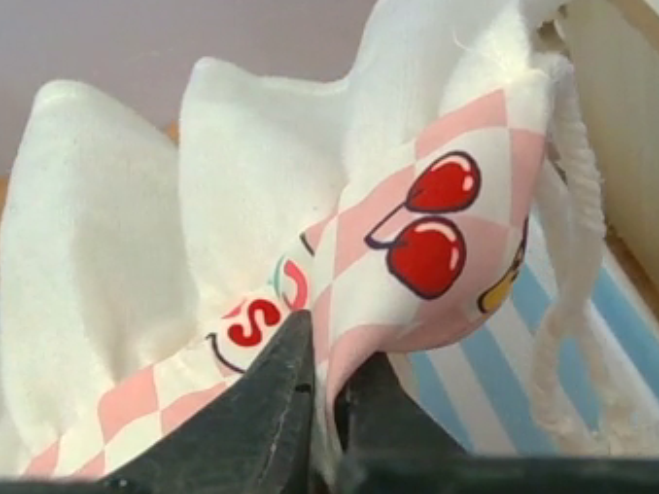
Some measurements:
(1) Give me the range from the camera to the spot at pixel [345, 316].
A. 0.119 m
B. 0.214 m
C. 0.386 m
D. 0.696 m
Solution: A. 0.119 m
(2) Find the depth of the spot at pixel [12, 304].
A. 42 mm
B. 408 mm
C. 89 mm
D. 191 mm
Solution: D. 191 mm
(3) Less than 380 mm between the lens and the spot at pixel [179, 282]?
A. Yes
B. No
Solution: A. Yes
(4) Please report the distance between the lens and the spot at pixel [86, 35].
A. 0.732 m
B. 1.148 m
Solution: A. 0.732 m
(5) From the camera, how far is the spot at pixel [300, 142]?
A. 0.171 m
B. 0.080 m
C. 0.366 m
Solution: A. 0.171 m
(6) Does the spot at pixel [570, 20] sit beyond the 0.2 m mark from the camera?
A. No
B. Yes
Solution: B. Yes
